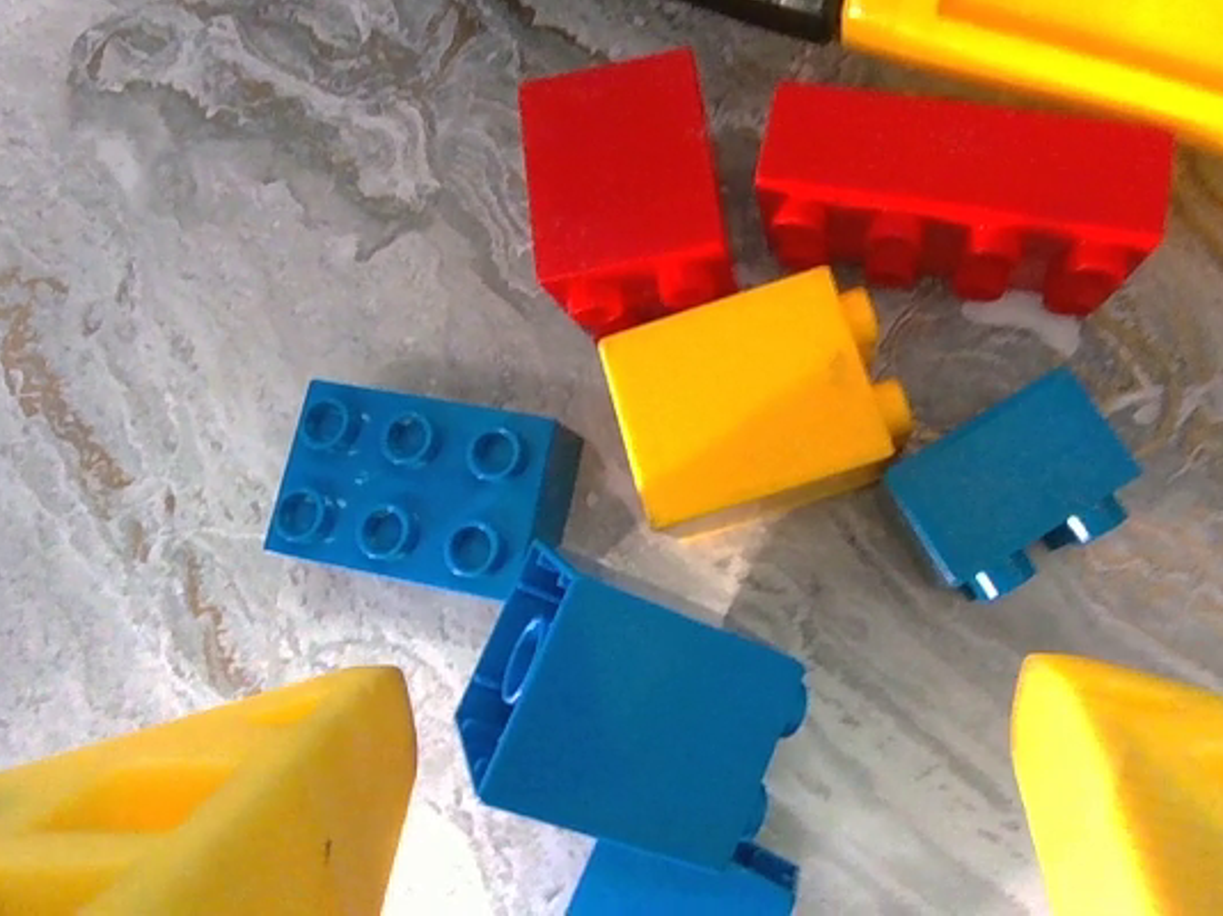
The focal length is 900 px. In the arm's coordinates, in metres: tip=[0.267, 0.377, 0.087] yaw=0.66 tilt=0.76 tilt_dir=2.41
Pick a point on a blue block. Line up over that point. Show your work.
Blue block: at (633, 711)
Spot straight below the gripper: (751, 690)
Gap right in the picture ≈ -0.015 m
Gap up in the picture ≈ -0.002 m
Picture right, in the arm's axes = (cos(yaw), sin(yaw)) = (cos(0.66), sin(0.66)) = (0.790, 0.613)
Picture up, in the arm's axes = (-sin(yaw), cos(yaw)) = (-0.613, 0.790)
Move = gap right × picture right + gap up × picture up = -0.015 × (0.790, 0.613) + (-0.002) × (-0.613, 0.790) = (-0.011, -0.011) m
New position = tip + move = (0.267, 0.377) + (-0.011, -0.011) = (0.256, 0.366) m
Distance to move = √((-0.011)² + (-0.011)²) = 0.016 m
Lined up before the move (within 0.02 m)? 0.016 < 0.02, so yes
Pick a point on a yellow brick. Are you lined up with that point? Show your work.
Yellow brick: at (747, 401)
Spot straight below the gripper: (751, 690)
Gap right in the picture ≈ 0.001 m
Gap up in the picture ≈ 0.042 m
Picture right, in the arm's axes = (cos(yaw), sin(yaw)) = (cos(0.66), sin(0.66)) = (0.790, 0.613)
Picture up, in the arm's axes = (-sin(yaw), cos(yaw)) = (-0.613, 0.790)
Move = gap right × picture right + gap up × picture up = 0.001 × (0.790, 0.613) + 0.042 × (-0.613, 0.790) = (-0.025, 0.034) m
New position = tip + move = (0.267, 0.377) + (-0.025, 0.034) = (0.242, 0.411) m
Distance to move = √((-0.025)² + 0.034²) = 0.042 m
Lined up (within 0.02 m)? 0.042 ≥ 0.02, so no
